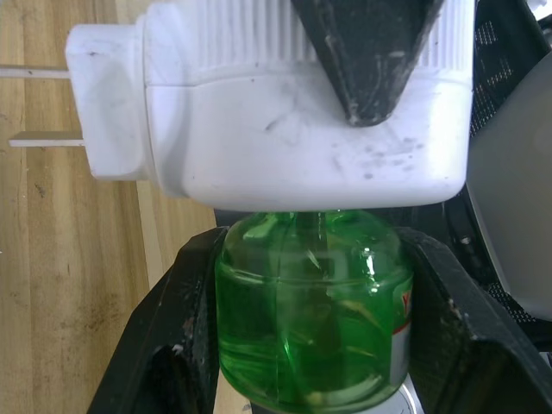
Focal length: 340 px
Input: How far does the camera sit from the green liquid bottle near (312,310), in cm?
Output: 6.2
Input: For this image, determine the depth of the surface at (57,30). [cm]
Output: 22.4
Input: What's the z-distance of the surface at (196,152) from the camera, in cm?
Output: 5.9
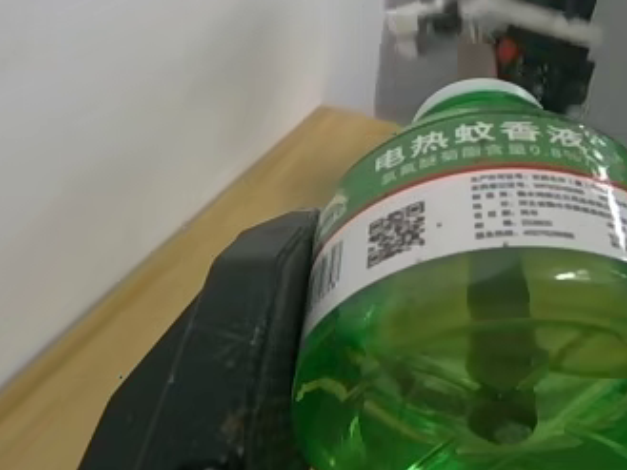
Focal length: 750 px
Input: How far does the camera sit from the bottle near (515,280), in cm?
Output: 6.3
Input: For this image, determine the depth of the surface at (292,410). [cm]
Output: 7.4
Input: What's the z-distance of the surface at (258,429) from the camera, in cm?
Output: 6.3
